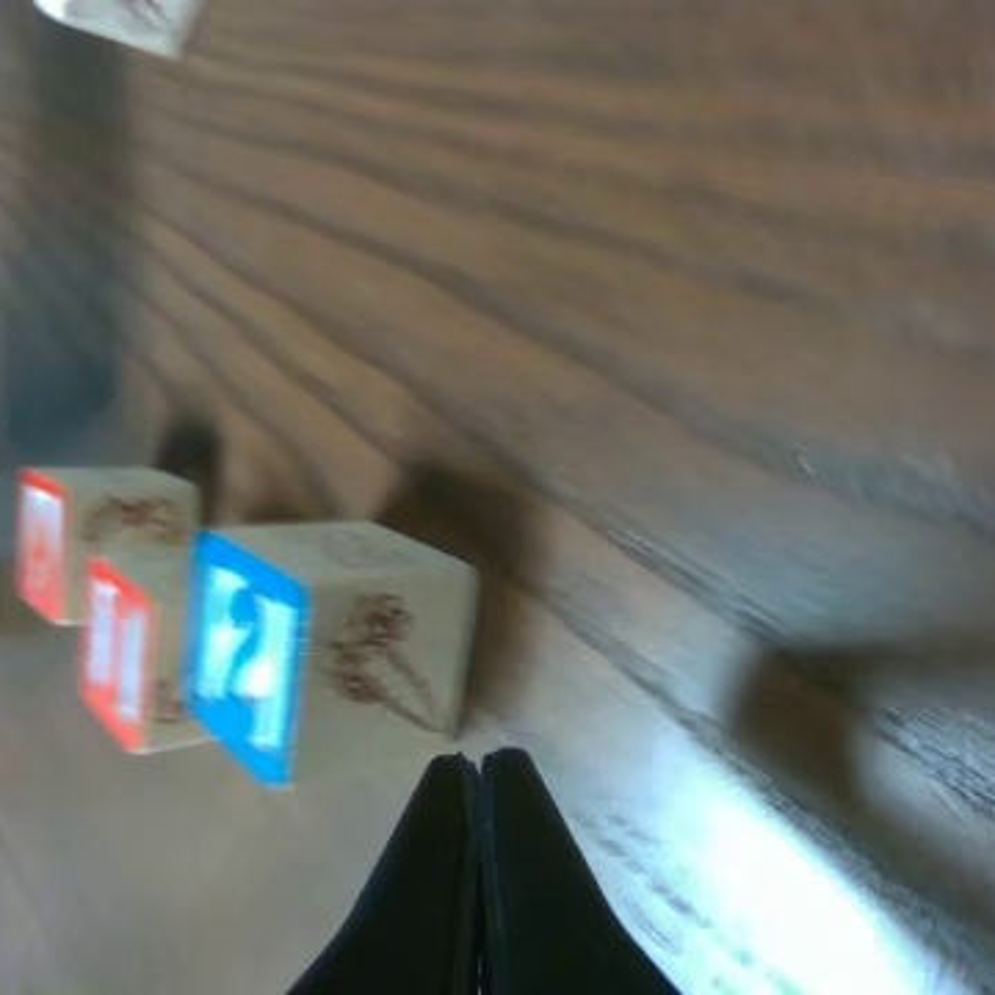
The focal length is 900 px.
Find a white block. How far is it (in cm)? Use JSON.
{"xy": [330, 603], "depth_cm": 11.8}
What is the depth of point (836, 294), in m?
0.090
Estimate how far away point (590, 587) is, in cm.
11.5
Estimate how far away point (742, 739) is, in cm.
10.0
